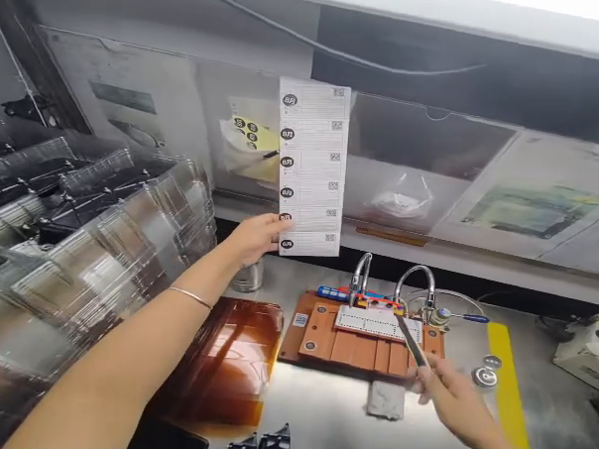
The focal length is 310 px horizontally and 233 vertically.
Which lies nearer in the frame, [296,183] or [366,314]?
[296,183]

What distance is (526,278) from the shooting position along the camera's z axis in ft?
2.13

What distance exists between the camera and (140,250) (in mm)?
395

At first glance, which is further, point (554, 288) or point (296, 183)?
point (554, 288)

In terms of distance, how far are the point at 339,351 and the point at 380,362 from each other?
8.1 centimetres

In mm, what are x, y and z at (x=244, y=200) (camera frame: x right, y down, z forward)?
(-114, -66, 672)

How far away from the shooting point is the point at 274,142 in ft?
1.60

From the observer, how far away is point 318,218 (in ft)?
1.51

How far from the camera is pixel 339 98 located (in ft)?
1.31

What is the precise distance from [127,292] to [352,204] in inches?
15.48

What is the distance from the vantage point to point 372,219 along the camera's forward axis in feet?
1.94

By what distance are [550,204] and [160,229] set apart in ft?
1.88

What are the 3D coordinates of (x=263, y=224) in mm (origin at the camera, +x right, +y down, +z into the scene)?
(-50, 0, 451)

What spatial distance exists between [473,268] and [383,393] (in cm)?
38.3

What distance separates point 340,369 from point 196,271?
406 mm

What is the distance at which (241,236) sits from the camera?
42.7 cm

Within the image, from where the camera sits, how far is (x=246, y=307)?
713 millimetres

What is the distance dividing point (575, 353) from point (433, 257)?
1.332 feet

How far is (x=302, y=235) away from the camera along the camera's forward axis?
0.47 m

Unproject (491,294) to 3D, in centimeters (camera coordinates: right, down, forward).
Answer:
(50.8, 24.5, 76.9)
